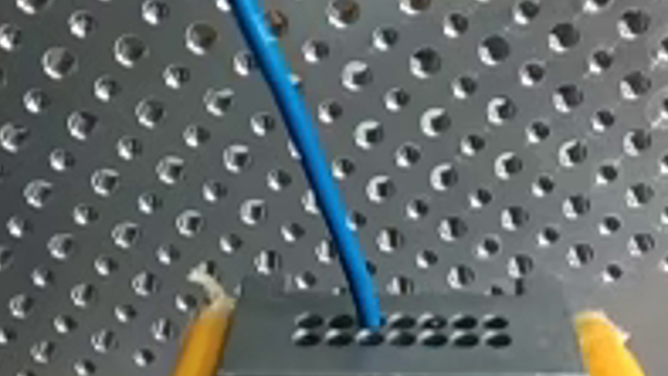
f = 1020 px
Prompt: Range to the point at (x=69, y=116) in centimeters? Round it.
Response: Estimated at 30 centimeters.

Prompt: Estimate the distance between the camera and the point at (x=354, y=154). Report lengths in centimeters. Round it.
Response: It's about 31 centimeters away.

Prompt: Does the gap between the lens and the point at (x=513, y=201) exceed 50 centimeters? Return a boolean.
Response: false

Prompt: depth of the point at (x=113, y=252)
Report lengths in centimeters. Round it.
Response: Somewhere near 32 centimeters.

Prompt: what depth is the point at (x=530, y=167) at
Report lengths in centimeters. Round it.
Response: Roughly 31 centimeters from the viewpoint.

